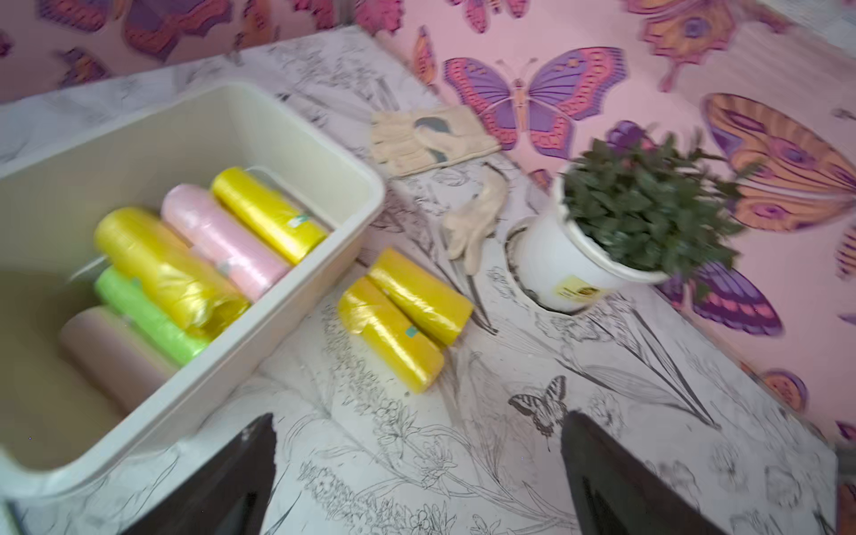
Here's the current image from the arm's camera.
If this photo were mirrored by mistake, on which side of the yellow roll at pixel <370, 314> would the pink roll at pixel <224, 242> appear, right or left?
Right
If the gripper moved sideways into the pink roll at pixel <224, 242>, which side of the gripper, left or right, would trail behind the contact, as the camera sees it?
Right
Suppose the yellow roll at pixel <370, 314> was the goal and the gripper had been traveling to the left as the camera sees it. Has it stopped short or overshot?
Stopped short
